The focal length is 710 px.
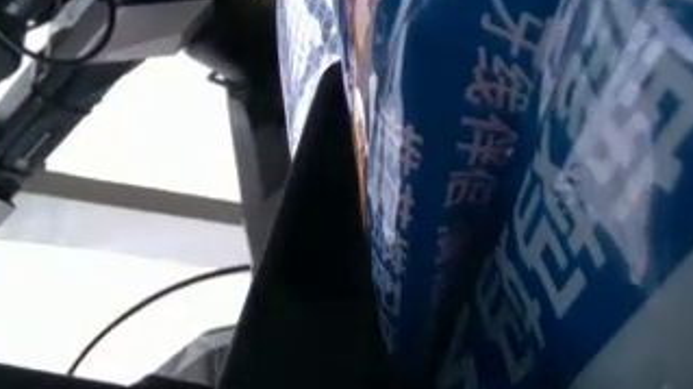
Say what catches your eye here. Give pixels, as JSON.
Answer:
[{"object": "bag", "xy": [681, 98]}]

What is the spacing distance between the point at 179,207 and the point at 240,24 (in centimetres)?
131.1

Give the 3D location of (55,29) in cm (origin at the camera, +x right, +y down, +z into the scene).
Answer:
(-26.5, -15.1, 63.3)

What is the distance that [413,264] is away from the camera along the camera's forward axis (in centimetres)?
6.9

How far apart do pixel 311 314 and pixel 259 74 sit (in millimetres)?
633

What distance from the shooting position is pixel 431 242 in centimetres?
6.9

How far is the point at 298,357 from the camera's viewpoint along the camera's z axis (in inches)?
2.81

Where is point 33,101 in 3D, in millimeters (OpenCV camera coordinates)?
(-301, -91, 678)

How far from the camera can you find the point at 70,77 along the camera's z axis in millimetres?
661

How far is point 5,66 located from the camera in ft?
2.159

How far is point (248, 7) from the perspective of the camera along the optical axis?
0.669 metres

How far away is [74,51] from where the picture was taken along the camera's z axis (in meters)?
0.633

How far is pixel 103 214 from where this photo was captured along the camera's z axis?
175.0 cm
